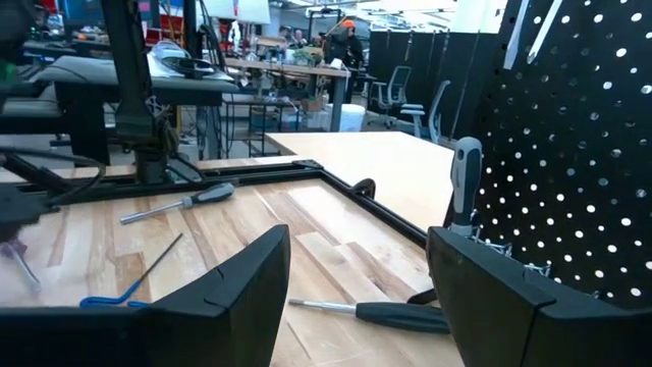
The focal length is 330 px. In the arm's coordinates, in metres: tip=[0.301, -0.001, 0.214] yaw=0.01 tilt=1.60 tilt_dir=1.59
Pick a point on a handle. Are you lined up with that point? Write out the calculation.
Handle: at (467, 161)
Where the gripper would land if it went straight down: below the picture
Gap right in the picture ≈ 0.126 m
Gap up in the picture ≈ 0.223 m
Picture right, in the arm's axes = (cos(yaw), sin(yaw)) = (cos(0.01), sin(0.01)) = (1.000, 0.010)
Picture up, in the arm's axes = (-sin(yaw), cos(yaw)) = (-0.010, 1.000)
Move = gap right × picture right + gap up × picture up = 0.126 × (1.000, 0.010) + 0.223 × (-0.010, 1.000) = (0.124, 0.224) m
New position = tip + move = (0.301, -0.001) + (0.124, 0.224) = (0.425, 0.223) m
Distance to move = √(0.124² + 0.224²) = 0.256 m
Lined up (within 0.02 m)? 0.256 ≥ 0.02, so no
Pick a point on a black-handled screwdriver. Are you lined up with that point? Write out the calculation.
Black-handled screwdriver: at (415, 317)
Where the gripper would land if it went straight down: below the picture
Gap right in the picture ≈ 0.100 m
Gap up in the picture ≈ 0.206 m
Picture right, in the arm's axes = (cos(yaw), sin(yaw)) = (cos(0.01), sin(0.01)) = (1.000, 0.010)
Picture up, in the arm's axes = (-sin(yaw), cos(yaw)) = (-0.010, 1.000)
Move = gap right × picture right + gap up × picture up = 0.100 × (1.000, 0.010) + 0.206 × (-0.010, 1.000) = (0.098, 0.207) m
New position = tip + move = (0.301, -0.001) + (0.098, 0.207) = (0.399, 0.206) m
Distance to move = √(0.098² + 0.207²) = 0.229 m
Lined up (within 0.02 m)? 0.229 ≥ 0.02, so no
